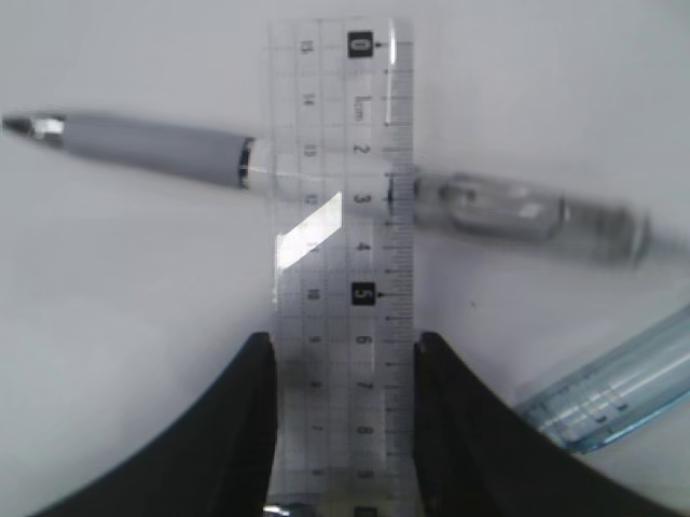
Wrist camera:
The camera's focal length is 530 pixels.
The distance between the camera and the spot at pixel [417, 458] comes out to 11 cm.
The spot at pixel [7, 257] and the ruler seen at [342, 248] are 8 cm apart.
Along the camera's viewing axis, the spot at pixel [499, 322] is 12 cm out.
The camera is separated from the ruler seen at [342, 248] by 11 cm.
